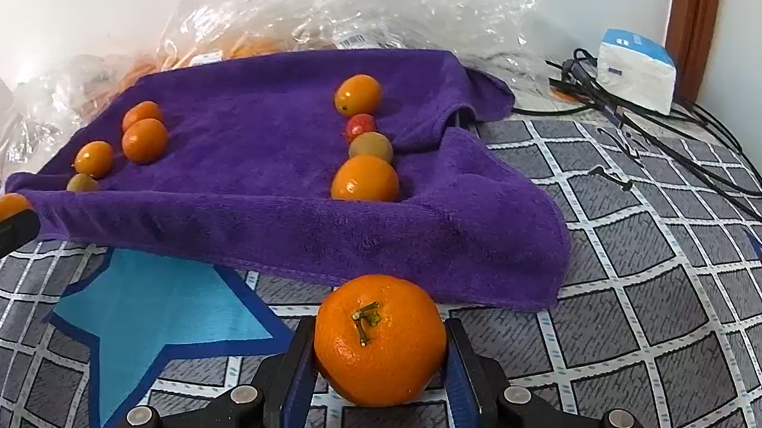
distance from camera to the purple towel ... 5 inches
